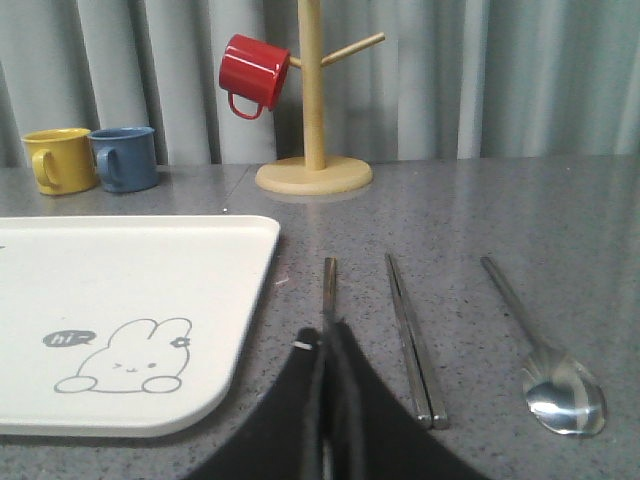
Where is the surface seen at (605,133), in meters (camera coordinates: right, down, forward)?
(0.400, -0.132, 0.689)

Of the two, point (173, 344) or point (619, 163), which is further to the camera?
point (619, 163)

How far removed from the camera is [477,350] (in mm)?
282

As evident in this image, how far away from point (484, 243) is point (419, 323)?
14.5 centimetres

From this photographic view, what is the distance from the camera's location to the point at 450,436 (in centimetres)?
22.4

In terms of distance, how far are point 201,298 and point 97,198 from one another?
0.989 ft

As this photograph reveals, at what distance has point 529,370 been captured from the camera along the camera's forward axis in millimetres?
264

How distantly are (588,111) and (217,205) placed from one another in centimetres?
52.1

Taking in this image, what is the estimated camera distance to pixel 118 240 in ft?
1.48

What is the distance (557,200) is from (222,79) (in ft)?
1.31

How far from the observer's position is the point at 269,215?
50.8 cm

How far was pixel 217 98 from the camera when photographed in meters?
0.70

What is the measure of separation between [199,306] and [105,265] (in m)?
0.12

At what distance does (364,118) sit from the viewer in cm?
70.5

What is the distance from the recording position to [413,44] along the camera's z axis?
25.38 inches

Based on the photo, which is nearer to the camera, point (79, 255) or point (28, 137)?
point (79, 255)

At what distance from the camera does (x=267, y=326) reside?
1.025 feet

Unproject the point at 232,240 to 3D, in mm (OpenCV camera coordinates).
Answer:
(-76, 11, 443)

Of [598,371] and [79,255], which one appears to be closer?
[598,371]

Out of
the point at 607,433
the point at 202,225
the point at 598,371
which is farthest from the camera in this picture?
the point at 202,225

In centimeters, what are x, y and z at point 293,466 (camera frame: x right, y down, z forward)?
(-0.3, 3.0, 6.3)

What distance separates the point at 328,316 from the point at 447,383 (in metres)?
0.09

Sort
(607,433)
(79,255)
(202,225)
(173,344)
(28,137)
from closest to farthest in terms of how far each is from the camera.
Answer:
(607,433), (173,344), (79,255), (202,225), (28,137)
